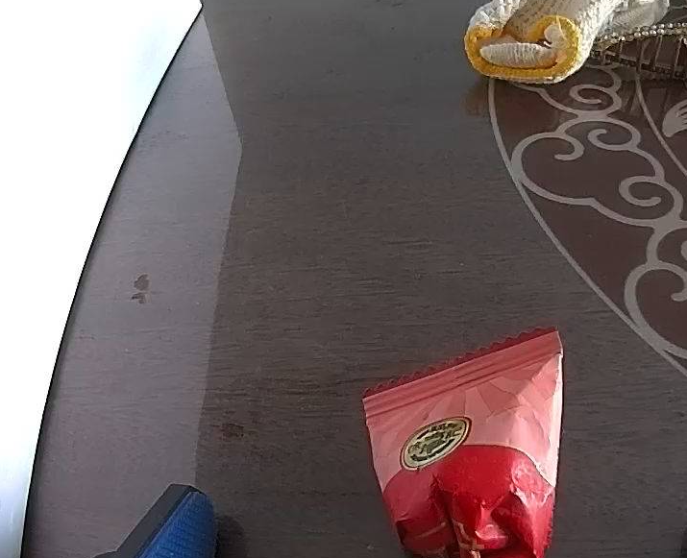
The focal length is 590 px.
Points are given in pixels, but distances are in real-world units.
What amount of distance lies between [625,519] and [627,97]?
0.494ft

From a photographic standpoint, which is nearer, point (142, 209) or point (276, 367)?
point (276, 367)

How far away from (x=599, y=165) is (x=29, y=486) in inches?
7.23

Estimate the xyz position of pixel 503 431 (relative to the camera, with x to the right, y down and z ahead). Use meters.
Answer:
(0.026, 0.026, 0.094)

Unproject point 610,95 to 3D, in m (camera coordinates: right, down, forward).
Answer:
(0.092, -0.068, 0.189)

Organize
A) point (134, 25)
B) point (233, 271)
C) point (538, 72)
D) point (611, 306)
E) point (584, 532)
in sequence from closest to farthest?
point (584, 532)
point (611, 306)
point (233, 271)
point (538, 72)
point (134, 25)

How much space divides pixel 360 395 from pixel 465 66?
140 millimetres

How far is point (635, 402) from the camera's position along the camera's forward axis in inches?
4.58

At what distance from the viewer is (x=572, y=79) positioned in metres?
0.198

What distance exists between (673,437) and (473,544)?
0.057 meters

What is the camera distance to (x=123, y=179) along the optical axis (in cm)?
20.2

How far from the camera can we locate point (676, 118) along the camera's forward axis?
17.7 centimetres

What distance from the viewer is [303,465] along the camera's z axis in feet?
0.402

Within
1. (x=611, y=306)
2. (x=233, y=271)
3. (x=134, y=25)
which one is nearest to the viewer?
(x=611, y=306)

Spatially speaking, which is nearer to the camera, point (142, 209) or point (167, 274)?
point (167, 274)

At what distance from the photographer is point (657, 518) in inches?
3.91

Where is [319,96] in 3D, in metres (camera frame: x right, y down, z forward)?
(-0.011, -0.067, 0.212)

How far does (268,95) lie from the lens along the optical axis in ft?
0.718

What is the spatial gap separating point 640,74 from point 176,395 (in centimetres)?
19.5

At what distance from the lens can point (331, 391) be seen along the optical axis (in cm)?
13.3

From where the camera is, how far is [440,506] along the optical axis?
0.293 feet

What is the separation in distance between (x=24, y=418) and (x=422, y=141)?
141mm

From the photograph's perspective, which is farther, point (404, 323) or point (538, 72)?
point (538, 72)
